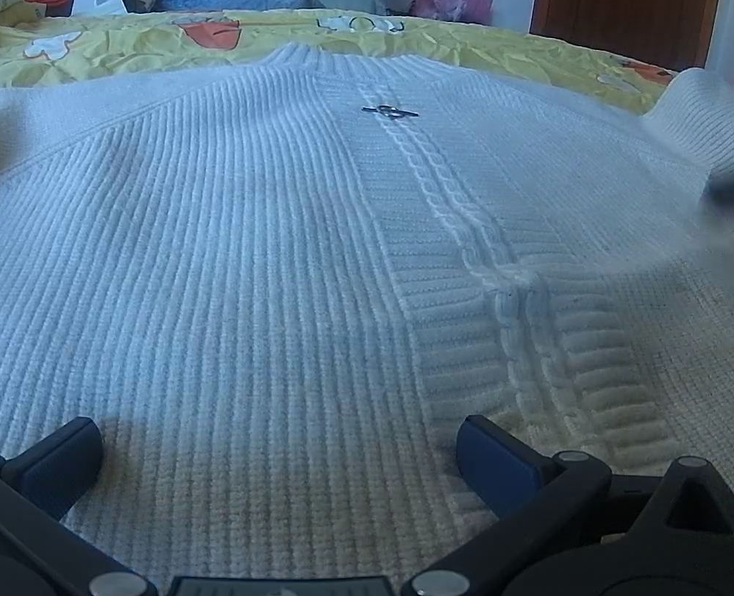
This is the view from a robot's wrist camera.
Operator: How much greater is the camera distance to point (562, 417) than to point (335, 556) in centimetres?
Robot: 4.2 centimeters
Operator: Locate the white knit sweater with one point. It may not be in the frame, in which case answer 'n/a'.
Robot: (229, 244)
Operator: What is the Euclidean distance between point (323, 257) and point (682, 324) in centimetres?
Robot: 15.4 centimeters
